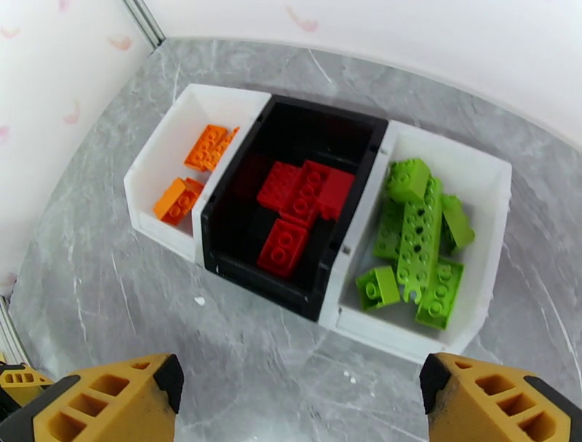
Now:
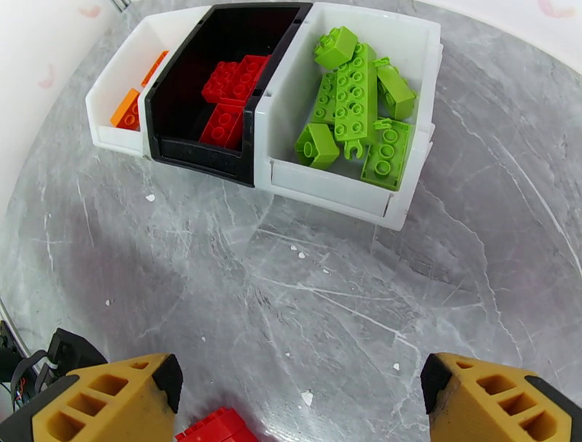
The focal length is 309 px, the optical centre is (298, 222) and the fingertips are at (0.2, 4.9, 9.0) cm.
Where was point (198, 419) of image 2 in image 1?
out of view
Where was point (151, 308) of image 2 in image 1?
[202, 405]
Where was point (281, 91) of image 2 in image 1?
[358, 247]
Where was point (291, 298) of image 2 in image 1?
[340, 414]
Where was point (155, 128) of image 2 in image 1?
[212, 245]
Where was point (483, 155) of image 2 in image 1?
[520, 288]
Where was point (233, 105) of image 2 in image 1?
[295, 225]
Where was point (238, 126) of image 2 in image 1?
[300, 254]
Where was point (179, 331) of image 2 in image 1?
[230, 429]
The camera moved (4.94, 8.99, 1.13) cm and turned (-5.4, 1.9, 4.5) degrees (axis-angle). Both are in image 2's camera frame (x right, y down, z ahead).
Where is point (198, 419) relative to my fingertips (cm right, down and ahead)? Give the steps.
Match in image 1: out of view, so can't triangulate
Depth ~ 22.8 cm
Right of the camera ~ -9.3 cm
Down from the camera ~ 18.5 cm
From the fingertips = (right, down, depth) - fingertips = (-9.3, 18.5, 22.8) - (0.2, 4.9, 9.0) = (-9.5, 13.6, 13.8) cm
If I closed now, would that point be between the fingertips? no
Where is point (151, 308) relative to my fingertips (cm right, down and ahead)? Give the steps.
Match in image 1: (202, 405)
Lens distortion: too large to triangulate
Depth ~ 26.7 cm
Right of the camera ~ -14.5 cm
Down from the camera ~ 8.5 cm
From the fingertips = (right, down, depth) - fingertips = (-14.5, 8.5, 26.7) - (0.2, 4.9, 9.0) = (-14.7, 3.6, 17.7) cm
If I closed now, would that point be between the fingertips? no
